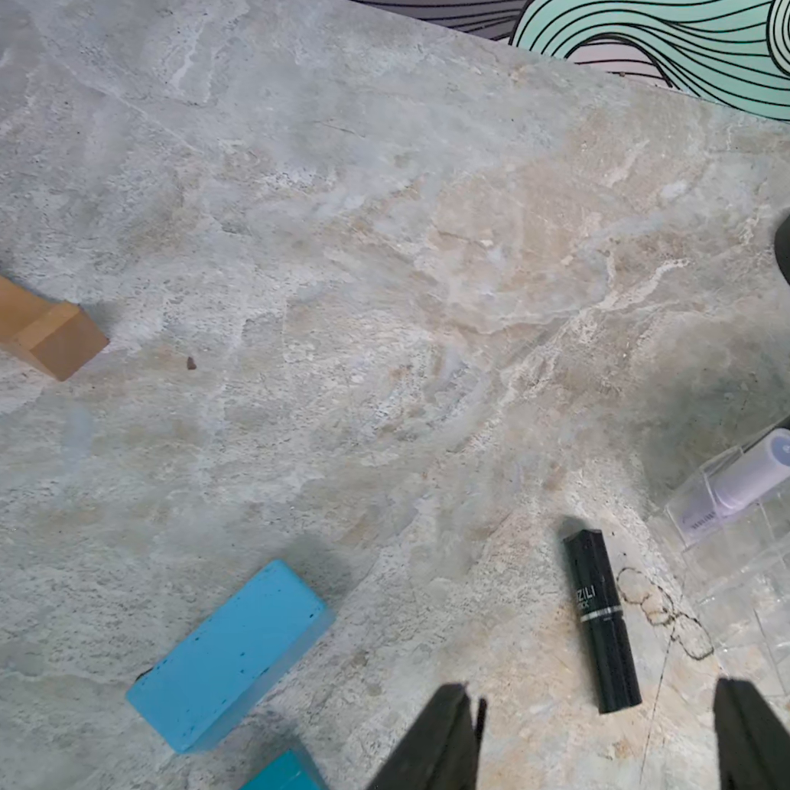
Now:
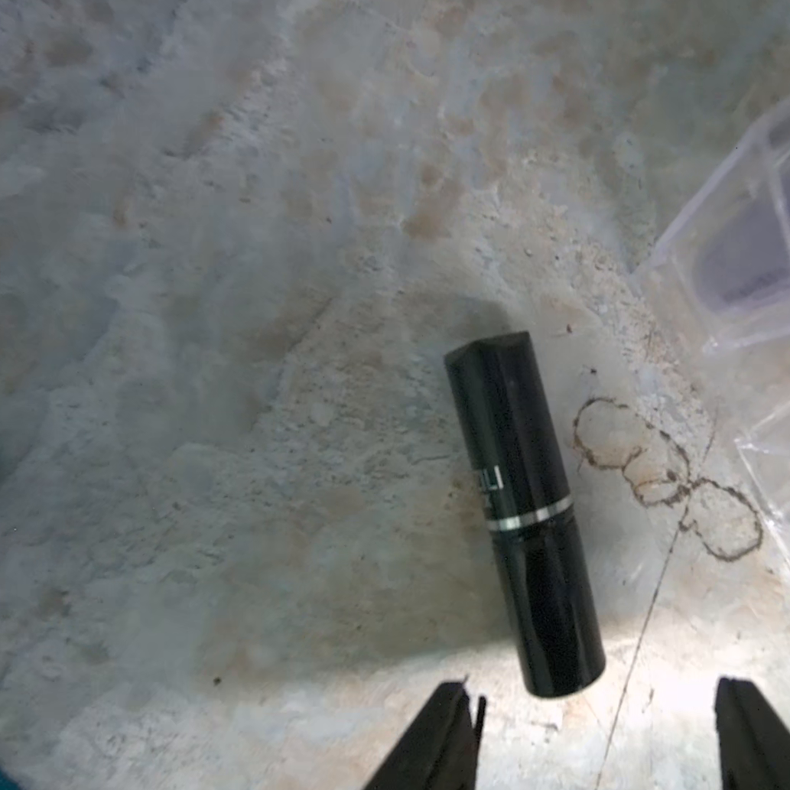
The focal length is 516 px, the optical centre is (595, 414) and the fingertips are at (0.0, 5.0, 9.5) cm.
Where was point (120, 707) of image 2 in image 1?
[381, 724]
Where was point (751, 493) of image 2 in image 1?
[705, 623]
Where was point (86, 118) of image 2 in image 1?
[418, 436]
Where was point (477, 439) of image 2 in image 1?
[578, 571]
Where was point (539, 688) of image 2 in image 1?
[610, 710]
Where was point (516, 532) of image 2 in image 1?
[597, 619]
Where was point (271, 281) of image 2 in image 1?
[484, 505]
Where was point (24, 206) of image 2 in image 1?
[387, 468]
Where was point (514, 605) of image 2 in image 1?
[593, 663]
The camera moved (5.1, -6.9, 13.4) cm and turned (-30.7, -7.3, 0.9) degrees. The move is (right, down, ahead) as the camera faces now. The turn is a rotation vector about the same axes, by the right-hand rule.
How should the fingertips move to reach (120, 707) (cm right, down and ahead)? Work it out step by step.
Match in image 1: (381, 724)
Lens distortion: small
Without the rotation = (381, 724) rotated by (30.7, 7.3, -0.9) degrees = (482, 414)
Parallax in x = 482 − 120 = 362 px
Pixels from centre = 482 − 595 = -113 px
Depth = (focal length × move right − pixels from centre × move ahead) ÷ parallax = (516 × 5.1 − (-113) × 13.4) ÷ 362 = (2631.6 − (-1514.2)) ÷ 362 = 4145.8 ÷ 362 = 11.5 cm
Right of the camera ≈ -10.7 cm
Down from the camera ≈ 6.2 cm
From the fingertips = (right, down, depth) − fingertips = (-10.7, 6.2, 11.5) − (0.0, 5.0, 9.5) = (-10.7, 1.2, 2.0) cm
Between the fingers? no
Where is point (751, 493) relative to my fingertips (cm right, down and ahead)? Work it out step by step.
Match in image 1: (705, 623)
Lens distortion: small, but non-square pixels can throw off triangulation
Depth ≈ 13.9 cm
Right of the camera = (x − centre x) × depth ÷ focal length = (751 − 595) × 13.9 ÷ 516 = 4.2 cm
Down from the camera = (y − centre y) × depth ÷ focal length = (493 − 414) × 13.9 ÷ 516 = 2.1 cm
From the fingertips = (right, down, depth) − fingertips = (4.2, 2.1, 13.9) − (0.0, 5.0, 9.5) = (4.2, -2.9, 4.4) cm
Between the fingers? no
